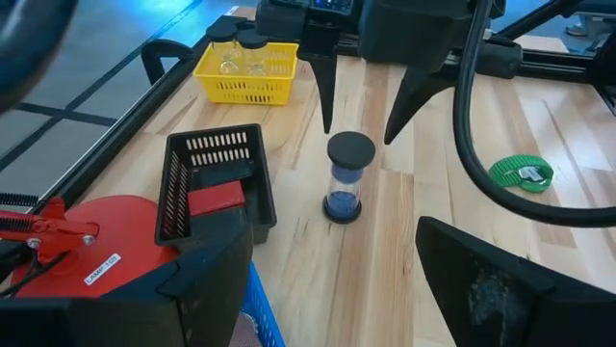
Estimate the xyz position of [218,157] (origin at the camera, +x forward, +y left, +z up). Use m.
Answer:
(0.409, 0.119, 0.025)

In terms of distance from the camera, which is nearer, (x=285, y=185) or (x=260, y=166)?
(x=260, y=166)

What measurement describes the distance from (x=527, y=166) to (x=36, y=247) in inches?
20.18

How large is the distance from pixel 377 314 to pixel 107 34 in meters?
3.178

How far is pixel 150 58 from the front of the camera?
0.578 meters

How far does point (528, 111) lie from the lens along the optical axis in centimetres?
50.2

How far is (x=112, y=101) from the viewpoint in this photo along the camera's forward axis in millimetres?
1959

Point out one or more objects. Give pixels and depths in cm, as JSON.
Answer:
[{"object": "small hourglass", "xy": [346, 178], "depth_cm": 30.7}, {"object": "black tray", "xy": [217, 183], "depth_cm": 37.8}]

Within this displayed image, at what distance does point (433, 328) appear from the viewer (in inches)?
11.20

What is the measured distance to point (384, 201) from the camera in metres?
0.381

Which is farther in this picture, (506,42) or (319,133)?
(319,133)

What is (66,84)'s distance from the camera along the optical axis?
2.094 meters

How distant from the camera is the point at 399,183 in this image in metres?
0.400

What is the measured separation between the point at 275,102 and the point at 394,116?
0.280m

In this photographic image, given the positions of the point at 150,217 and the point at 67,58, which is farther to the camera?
the point at 67,58

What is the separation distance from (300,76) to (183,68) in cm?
21.2

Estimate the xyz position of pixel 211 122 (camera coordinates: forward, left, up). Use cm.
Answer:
(47.8, 15.2, 8.2)

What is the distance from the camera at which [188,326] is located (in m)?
0.061
